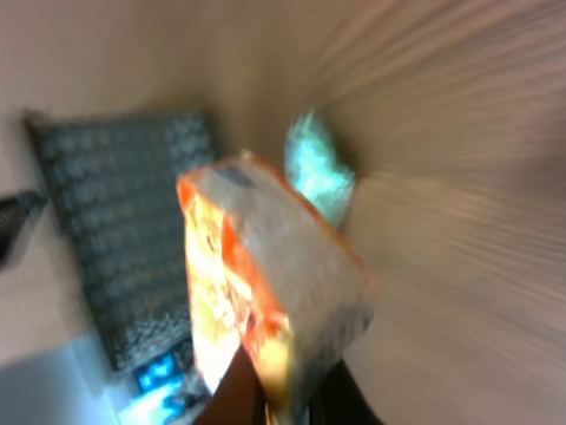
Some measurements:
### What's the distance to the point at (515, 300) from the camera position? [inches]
That's 8.4 in.

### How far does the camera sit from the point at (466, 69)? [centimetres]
20.3 cm, roughly.

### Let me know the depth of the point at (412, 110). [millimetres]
Somewhere near 247 mm.

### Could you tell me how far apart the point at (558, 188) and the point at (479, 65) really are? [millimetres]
Around 74 mm.

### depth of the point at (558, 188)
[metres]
Depth: 0.176 m.

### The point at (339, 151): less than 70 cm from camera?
Yes.

